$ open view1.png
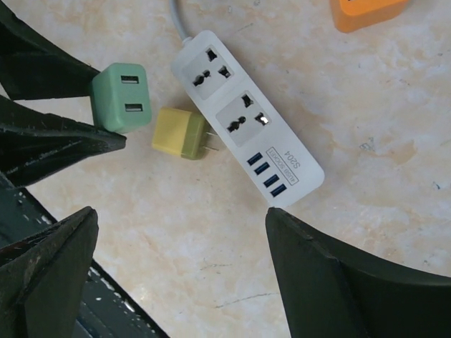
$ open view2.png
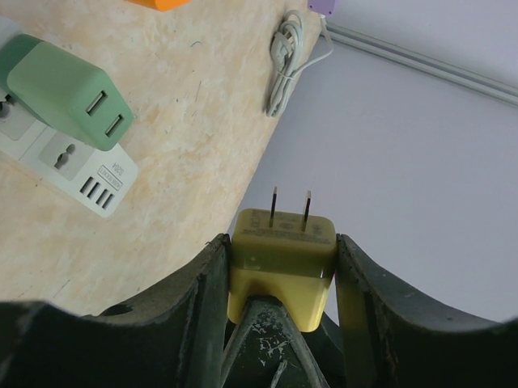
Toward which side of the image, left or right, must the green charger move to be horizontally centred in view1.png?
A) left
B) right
B
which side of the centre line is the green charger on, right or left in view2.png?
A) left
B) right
A
